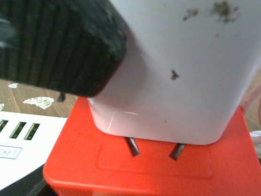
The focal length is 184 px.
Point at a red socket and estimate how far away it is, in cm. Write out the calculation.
Location: (155, 163)
Endpoints: (54, 146), (254, 146)
Apparent size = 254 - 54 = 200 px
True size ≈ 5.6 cm
Depth = focal length · true size / apparent size = 184 · 5.6 / 200 = 5.2 cm
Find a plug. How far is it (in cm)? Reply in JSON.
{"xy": [188, 60], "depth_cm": 3.4}
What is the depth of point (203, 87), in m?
0.038
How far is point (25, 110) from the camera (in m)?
0.165
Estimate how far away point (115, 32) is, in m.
0.031
